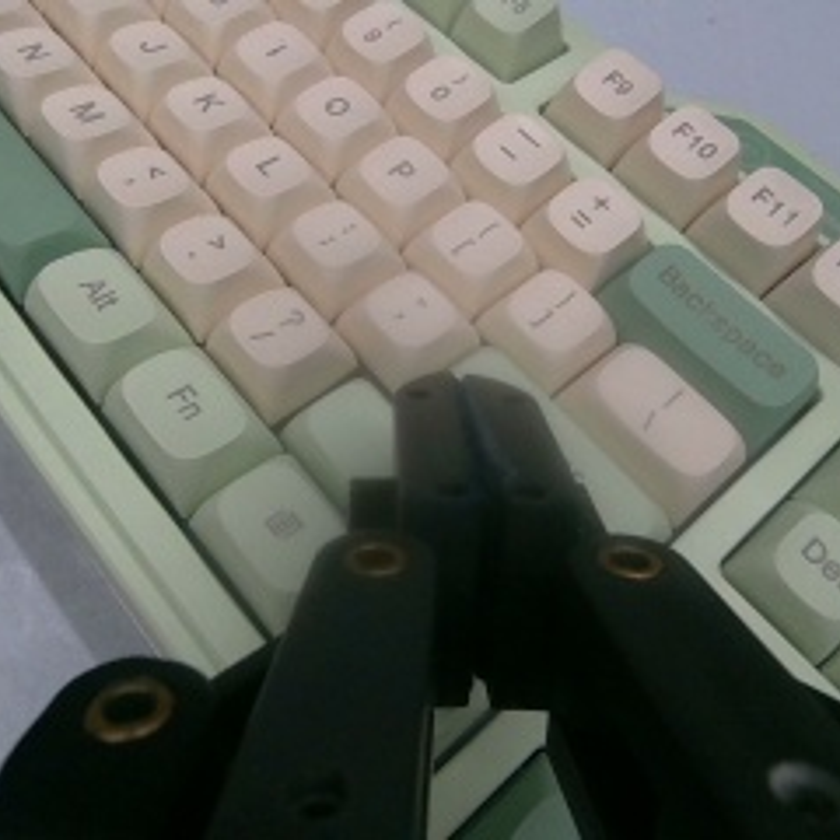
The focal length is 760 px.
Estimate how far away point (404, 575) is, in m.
0.070
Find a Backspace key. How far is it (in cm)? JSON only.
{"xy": [719, 330], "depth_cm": 12.3}
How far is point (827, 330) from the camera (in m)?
0.129
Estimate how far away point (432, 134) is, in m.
0.140
